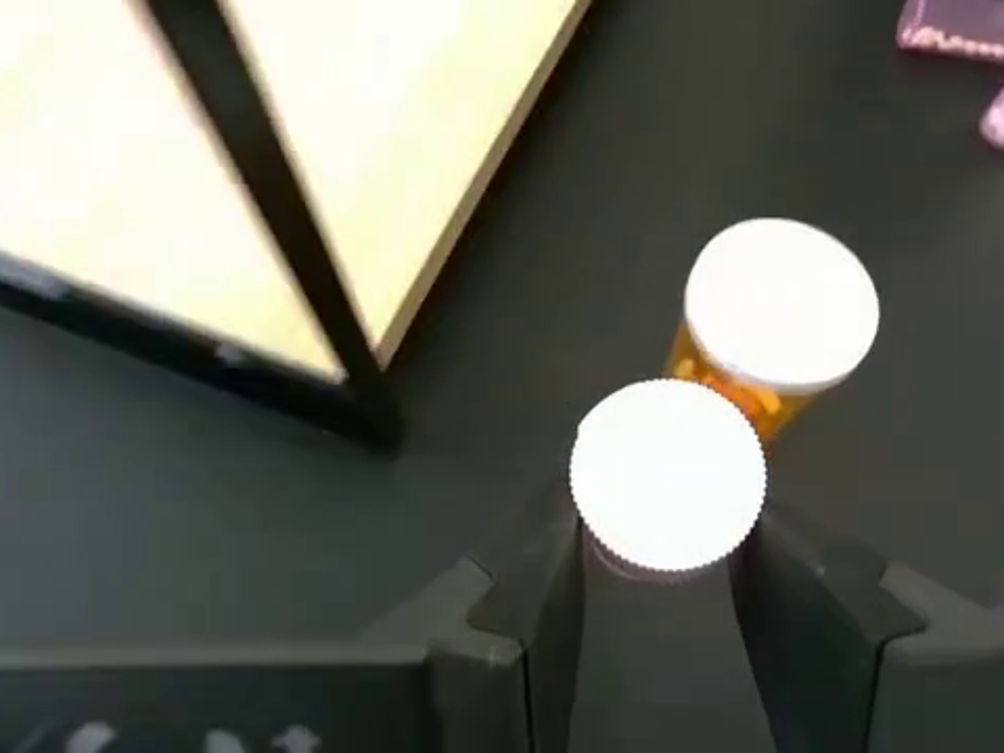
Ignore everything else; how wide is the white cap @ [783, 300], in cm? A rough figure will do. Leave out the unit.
4
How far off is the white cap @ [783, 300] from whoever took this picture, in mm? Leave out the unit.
160
